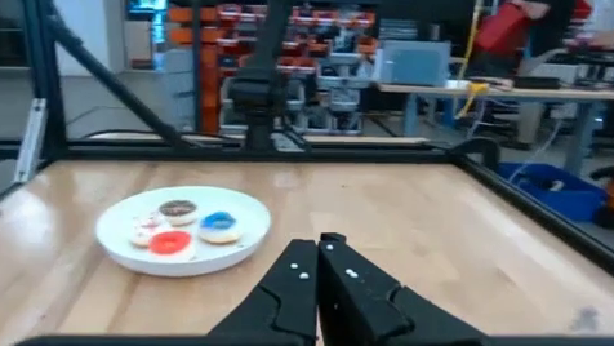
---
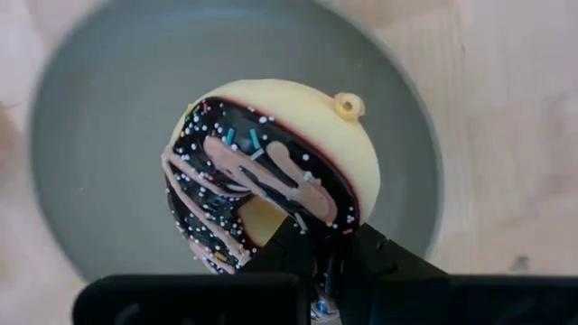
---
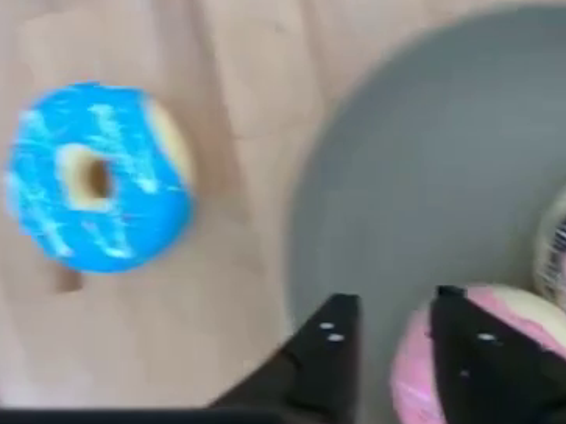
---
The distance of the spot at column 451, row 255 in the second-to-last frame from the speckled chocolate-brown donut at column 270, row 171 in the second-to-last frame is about 5 in.
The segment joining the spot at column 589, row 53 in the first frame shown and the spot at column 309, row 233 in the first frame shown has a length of 131 in.
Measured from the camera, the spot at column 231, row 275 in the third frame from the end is 16 in away.
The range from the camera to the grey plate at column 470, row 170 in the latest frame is 8 in.
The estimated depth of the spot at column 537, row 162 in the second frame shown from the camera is 6 in.
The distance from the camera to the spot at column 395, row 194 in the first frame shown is 25 in.
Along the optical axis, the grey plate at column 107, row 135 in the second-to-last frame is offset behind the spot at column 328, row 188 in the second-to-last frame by 3 in.
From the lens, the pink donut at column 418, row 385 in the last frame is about 7 in away.
